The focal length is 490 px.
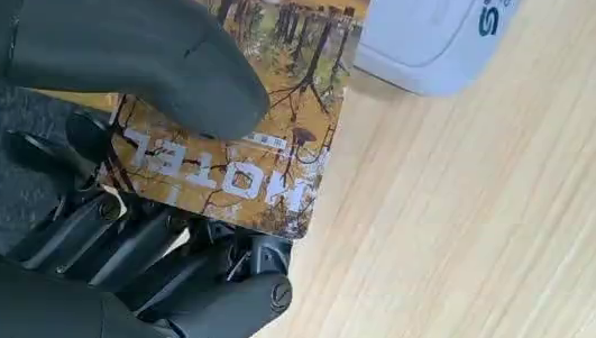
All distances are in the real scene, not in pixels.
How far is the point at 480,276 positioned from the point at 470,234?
0.03 m

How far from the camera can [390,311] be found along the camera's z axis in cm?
23.6

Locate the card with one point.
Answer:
(255,135)

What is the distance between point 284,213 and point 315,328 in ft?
0.41

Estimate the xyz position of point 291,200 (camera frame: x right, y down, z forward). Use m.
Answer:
(-0.002, 0.008, 0.123)

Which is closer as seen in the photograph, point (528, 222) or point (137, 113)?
point (137, 113)

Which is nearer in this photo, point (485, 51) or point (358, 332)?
point (485, 51)

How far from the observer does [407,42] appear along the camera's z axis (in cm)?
17.0

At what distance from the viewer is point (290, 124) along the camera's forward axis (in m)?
0.12

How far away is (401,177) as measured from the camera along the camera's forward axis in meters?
0.21

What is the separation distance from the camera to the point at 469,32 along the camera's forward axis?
0.18m

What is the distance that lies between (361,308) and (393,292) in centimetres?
1.7

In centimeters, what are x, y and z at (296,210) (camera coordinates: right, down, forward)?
(-0.1, 1.1, 12.2)

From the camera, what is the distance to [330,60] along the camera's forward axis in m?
0.13

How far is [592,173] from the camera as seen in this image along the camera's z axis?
241mm

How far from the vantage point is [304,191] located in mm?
123

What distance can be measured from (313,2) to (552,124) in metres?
0.15
